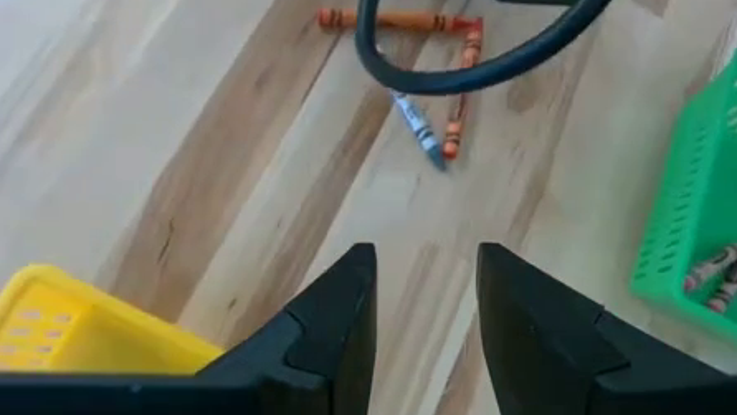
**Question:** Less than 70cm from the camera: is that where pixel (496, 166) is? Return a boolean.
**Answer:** True

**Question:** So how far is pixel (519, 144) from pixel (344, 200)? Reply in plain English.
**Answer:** About 10.7cm apart.

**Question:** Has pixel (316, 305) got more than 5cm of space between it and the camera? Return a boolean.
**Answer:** True

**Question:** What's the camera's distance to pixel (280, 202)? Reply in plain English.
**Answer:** It's roughly 27.7cm from the lens.

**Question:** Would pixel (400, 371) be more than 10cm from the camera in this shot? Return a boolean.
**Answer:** True

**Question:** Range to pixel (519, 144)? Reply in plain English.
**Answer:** 30.6cm or so.

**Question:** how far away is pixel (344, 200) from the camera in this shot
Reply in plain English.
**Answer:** Estimated at 28.3cm.

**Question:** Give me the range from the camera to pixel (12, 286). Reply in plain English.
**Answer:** Approximately 19.9cm.

